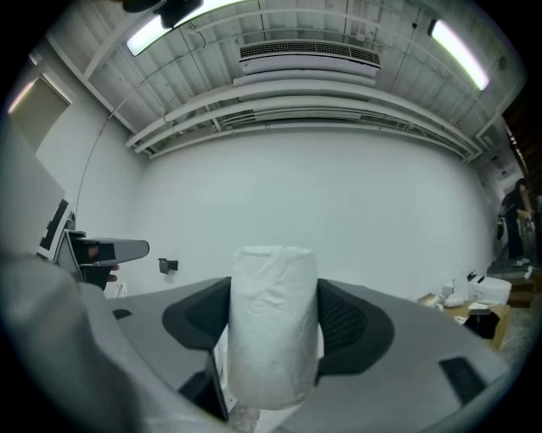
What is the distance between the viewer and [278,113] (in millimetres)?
1166

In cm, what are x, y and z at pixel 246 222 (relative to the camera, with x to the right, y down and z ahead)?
(-19.8, 4.5, 103.5)

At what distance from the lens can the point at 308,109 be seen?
1.09 meters

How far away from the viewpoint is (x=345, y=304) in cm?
5.2

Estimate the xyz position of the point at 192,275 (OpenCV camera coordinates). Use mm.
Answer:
(-689, 518, 967)

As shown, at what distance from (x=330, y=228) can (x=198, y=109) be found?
199.3cm

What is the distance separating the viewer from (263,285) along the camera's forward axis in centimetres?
7.4

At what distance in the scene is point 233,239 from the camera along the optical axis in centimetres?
100.9

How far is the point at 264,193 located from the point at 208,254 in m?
0.71

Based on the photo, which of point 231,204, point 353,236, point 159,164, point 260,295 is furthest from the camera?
point 159,164

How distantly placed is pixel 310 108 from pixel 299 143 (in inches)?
16.92

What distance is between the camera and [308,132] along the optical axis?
1235 millimetres

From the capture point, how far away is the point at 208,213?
3.648ft

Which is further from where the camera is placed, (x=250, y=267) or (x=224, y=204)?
(x=224, y=204)

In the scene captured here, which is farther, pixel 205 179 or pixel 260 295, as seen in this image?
pixel 205 179

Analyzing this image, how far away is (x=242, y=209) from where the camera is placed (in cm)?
107.2

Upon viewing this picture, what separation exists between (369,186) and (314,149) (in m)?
0.63

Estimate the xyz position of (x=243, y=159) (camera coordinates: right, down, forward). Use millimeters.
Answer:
(-284, -589, 1235)

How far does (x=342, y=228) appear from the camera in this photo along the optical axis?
2.992ft

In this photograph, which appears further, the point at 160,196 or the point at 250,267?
the point at 160,196

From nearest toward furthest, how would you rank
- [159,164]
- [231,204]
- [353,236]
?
[353,236] < [231,204] < [159,164]

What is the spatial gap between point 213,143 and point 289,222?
53.03 inches

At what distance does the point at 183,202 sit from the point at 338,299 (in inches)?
59.26
